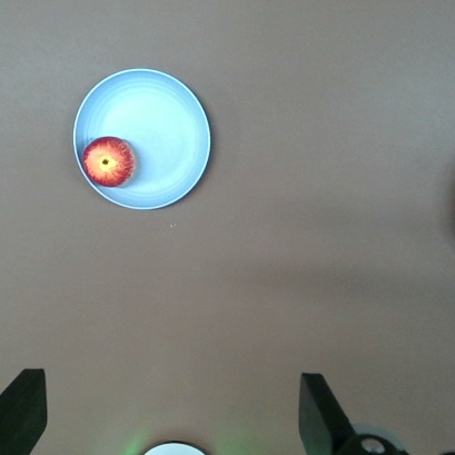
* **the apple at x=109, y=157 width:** 7.0 cm
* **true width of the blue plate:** 19.7 cm
